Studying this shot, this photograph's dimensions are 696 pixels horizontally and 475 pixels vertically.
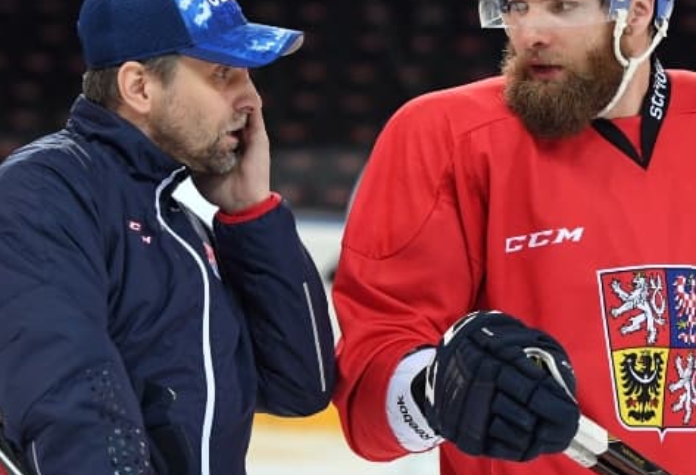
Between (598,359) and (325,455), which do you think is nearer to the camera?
(598,359)

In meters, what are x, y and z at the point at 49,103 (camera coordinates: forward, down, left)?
(16.96, -0.62, 1.39)

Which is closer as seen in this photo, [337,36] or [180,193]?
[180,193]

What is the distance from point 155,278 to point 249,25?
0.46 m

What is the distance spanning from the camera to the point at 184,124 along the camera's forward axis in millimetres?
4046

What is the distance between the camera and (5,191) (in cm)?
367

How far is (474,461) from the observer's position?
4.32 m

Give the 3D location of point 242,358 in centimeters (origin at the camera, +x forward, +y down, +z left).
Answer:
(406, 13, 12)

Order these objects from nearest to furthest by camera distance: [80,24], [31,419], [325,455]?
[31,419] < [80,24] < [325,455]

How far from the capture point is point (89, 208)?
3736mm

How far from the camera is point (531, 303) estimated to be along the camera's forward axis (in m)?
4.28

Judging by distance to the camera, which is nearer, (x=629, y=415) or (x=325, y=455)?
(x=629, y=415)

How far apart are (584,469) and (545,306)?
0.64 feet

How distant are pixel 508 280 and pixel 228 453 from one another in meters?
0.51

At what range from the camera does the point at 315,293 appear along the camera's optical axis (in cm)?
426

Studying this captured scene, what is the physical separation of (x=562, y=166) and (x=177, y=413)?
29.4 inches

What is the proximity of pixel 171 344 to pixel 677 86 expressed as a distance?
100 centimetres

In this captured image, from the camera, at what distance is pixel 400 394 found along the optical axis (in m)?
4.11

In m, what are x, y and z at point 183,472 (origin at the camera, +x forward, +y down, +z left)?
(3.77, 0.24, 0.17)

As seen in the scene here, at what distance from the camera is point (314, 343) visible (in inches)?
166

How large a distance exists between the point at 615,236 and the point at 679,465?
280 mm

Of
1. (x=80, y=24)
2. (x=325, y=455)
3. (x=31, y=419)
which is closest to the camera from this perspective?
(x=31, y=419)

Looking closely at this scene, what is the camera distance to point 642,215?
170 inches
